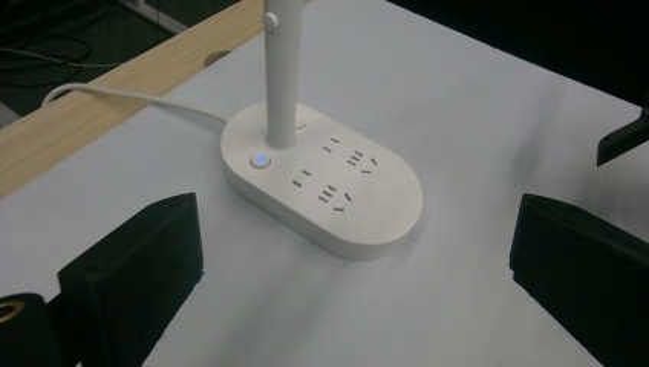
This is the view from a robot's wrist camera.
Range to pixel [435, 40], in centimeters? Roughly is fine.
45 centimeters
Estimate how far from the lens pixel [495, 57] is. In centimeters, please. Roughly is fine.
44 centimeters
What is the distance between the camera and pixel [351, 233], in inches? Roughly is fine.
9 inches
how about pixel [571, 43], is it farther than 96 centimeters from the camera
No
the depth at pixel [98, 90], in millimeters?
348 millimeters
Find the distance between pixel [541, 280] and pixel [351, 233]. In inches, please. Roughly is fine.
7 inches
